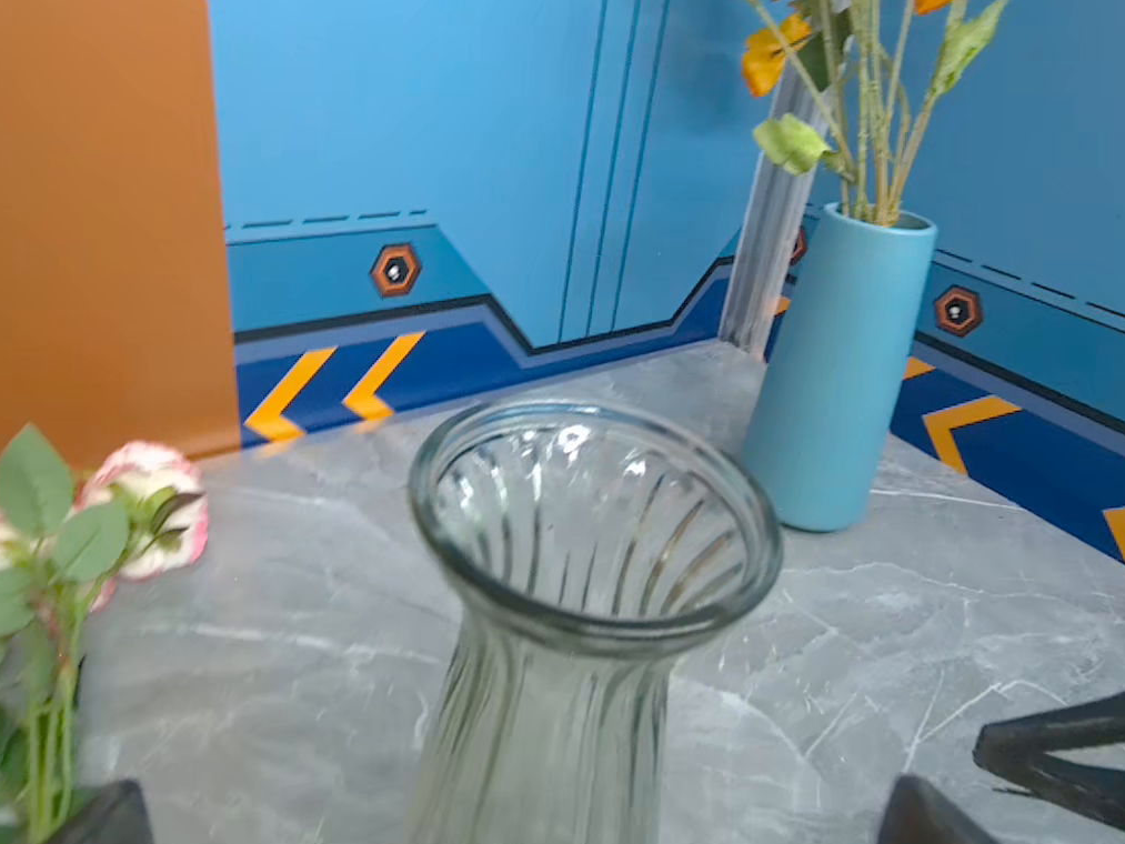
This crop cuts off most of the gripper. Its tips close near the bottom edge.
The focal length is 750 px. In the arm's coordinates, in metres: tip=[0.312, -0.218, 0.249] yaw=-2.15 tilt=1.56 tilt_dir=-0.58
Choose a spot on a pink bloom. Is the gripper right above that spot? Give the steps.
Pink bloom: at (149, 470)
Where the gripper would land: below the image
Error right in the image ≈ -0.196 m
Error up in the image ≈ 0.323 m
Image right, in the arm's axes = (cos(yaw), sin(yaw)) = (cos(-2.15), sin(-2.15)) = (-0.547, -0.837)
Image up, in the arm's axes = (-sin(yaw), cos(yaw)) = (0.837, -0.547)
Move = error right · image right + error up · image up = -0.196 · (-0.547, -0.837) + 0.323 · (0.837, -0.547) = (0.378, -0.013) m
Goal = tip + move = (0.312, -0.218) + (0.378, -0.013) = (0.690, -0.231) m
Length of the move = √(0.378² + (-0.013)²) = 0.378 m
Lined up (within 0.02 m)? 0.378 ≥ 0.02, so no
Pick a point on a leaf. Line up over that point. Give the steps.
Leaf: at (30, 470)
Where the gripper would land: below the image
Error right in the image ≈ -0.229 m
Error up in the image ≈ 0.267 m
Image right, in the arm's axes = (cos(yaw), sin(yaw)) = (cos(-2.15), sin(-2.15)) = (-0.547, -0.837)
Image up, in the arm's axes = (-sin(yaw), cos(yaw)) = (0.837, -0.547)
Move = error right · image right + error up · image up = -0.229 · (-0.547, -0.837) + 0.267 · (0.837, -0.547) = (0.349, 0.046) m
Goal = tip + move = (0.312, -0.218) + (0.349, 0.046) = (0.661, -0.172) m
Length of the move = √(0.349² + 0.046²) = 0.352 m
Lined up before moving (within 0.02 m)? 0.352 ≥ 0.02, so no
